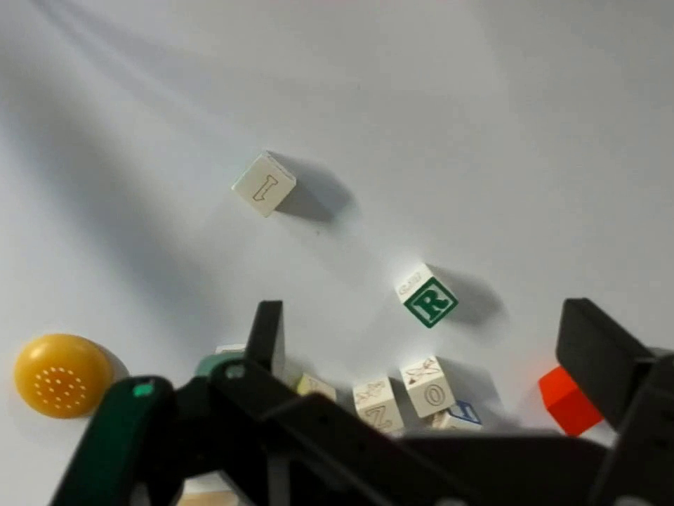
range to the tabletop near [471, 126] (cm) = 36
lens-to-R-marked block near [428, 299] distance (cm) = 37
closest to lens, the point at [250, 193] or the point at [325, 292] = point at [250, 193]
